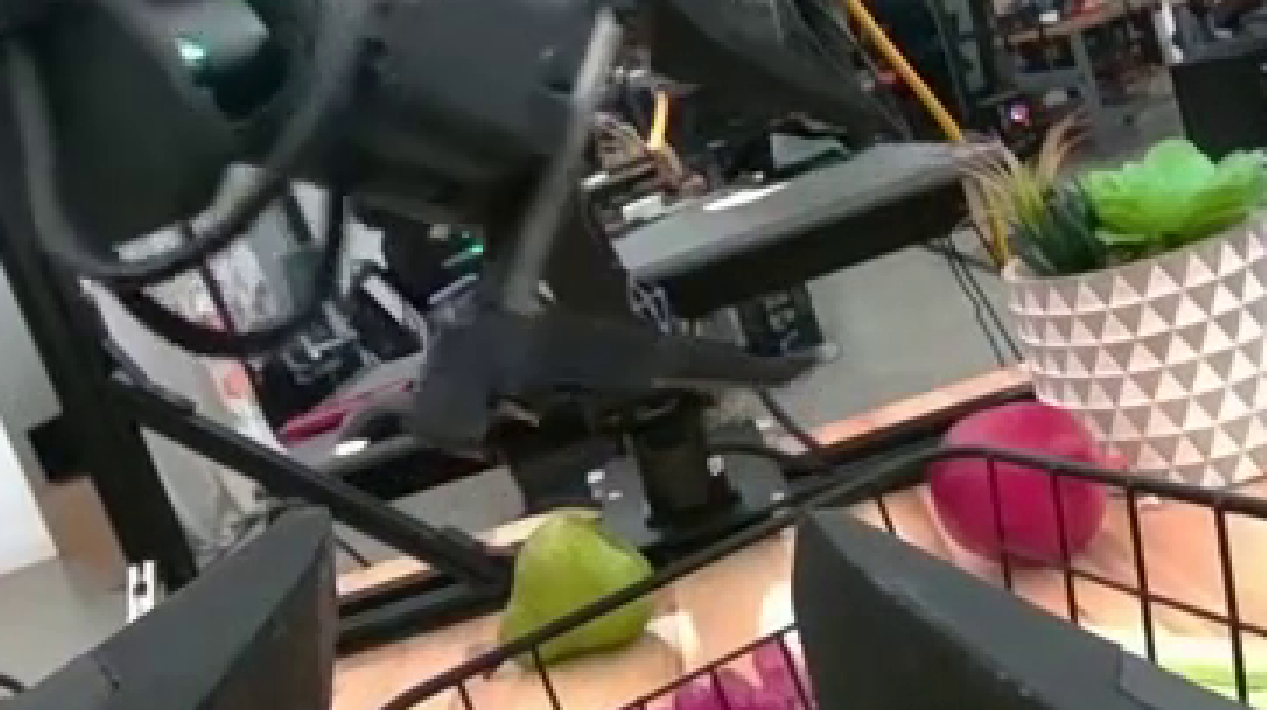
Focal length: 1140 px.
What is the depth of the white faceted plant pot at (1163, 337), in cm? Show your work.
True span ≈ 12.0 cm
Opposite edges: (1146, 259), (1191, 485)
Span in the image = √((1191 − 1146)² + (485 − 259)²) = 230 px
Depth = focal length × true span ÷ span in the image = 1140 × 12.0 ÷ 230 = 59.5 cm
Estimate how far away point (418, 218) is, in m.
0.341
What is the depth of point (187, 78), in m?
0.268
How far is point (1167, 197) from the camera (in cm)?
55.7
